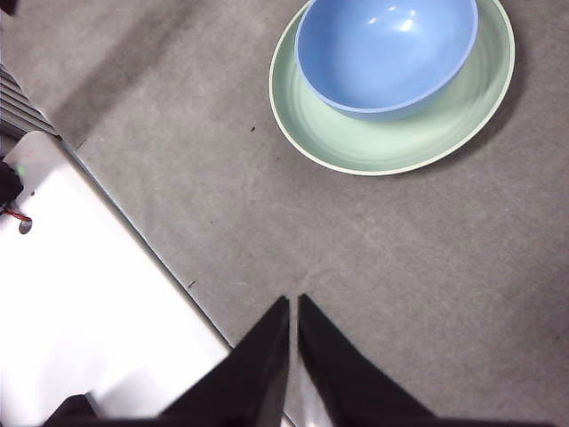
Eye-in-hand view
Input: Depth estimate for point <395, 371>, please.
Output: 30 centimetres
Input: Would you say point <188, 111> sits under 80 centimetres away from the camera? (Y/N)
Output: Y
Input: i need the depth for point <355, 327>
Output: 31 centimetres
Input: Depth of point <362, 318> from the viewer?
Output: 31 centimetres
